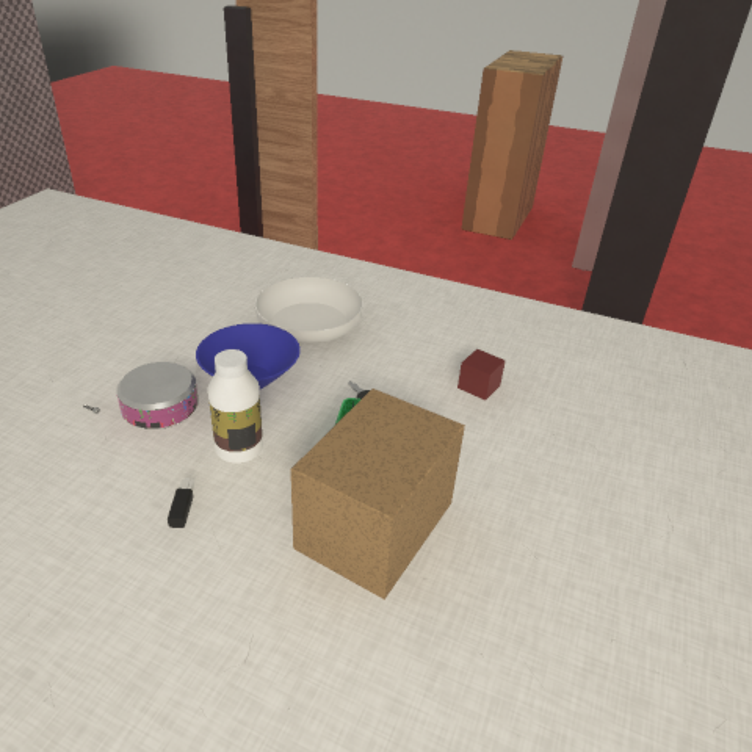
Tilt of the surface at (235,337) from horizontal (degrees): 50
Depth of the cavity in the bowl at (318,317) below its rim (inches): 1.2
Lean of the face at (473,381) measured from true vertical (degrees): 0
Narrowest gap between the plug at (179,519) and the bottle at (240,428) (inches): 1.7
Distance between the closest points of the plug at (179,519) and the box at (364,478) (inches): 4.0
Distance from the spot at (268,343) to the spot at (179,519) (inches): 10.7
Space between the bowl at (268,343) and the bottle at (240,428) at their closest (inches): 1.2
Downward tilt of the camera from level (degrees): 36
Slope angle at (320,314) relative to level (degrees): 0
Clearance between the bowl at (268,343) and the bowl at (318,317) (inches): 0.5
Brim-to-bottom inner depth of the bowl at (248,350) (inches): 1.5
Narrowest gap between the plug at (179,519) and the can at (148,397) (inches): 3.5
